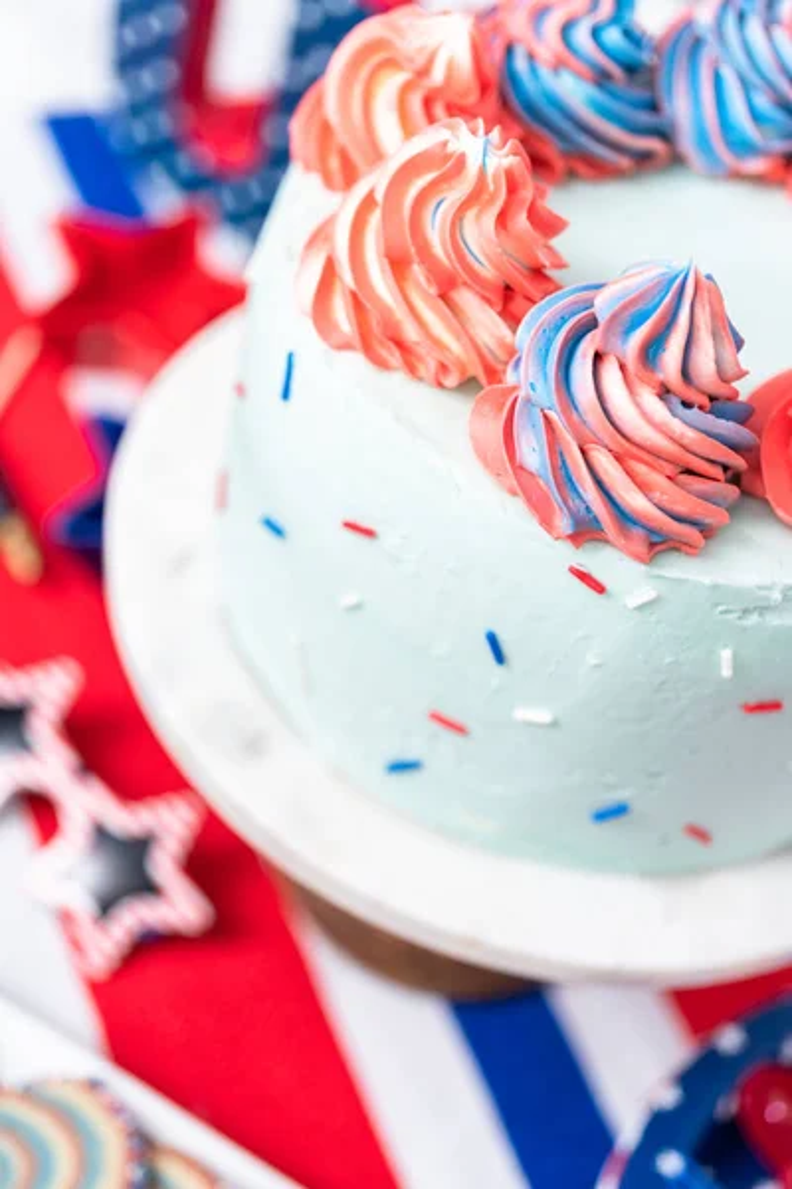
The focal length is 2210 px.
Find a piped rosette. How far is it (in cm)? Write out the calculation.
Location: (622, 413)
Endpoints: (591, 540), (662, 262)
Size in the image = sqrt((662 - 591)^2 + (540 - 262)^2) = 287 px
Physical size ≈ 4.8 cm
Distance = focal length * physical size / size in the image = 2210 * 4.8 / 287 = 37.0 cm
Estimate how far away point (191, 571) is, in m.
0.452
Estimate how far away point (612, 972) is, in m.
0.408
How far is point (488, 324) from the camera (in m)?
0.382
